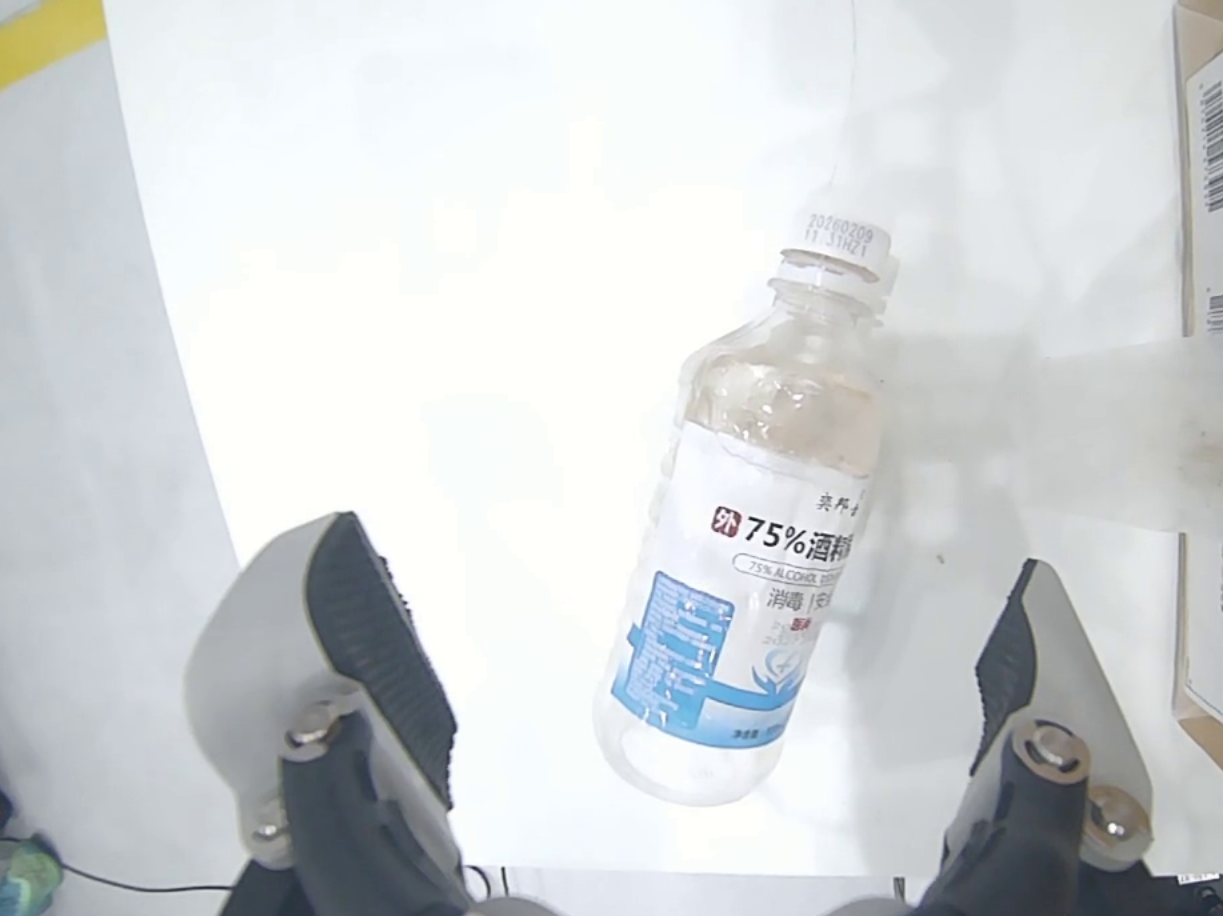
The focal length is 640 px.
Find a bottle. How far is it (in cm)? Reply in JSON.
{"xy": [772, 454], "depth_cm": 16.6}
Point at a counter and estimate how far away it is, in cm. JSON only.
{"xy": [467, 158], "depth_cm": 21.8}
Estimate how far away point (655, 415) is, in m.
0.232
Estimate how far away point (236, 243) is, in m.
0.241
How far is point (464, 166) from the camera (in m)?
0.219
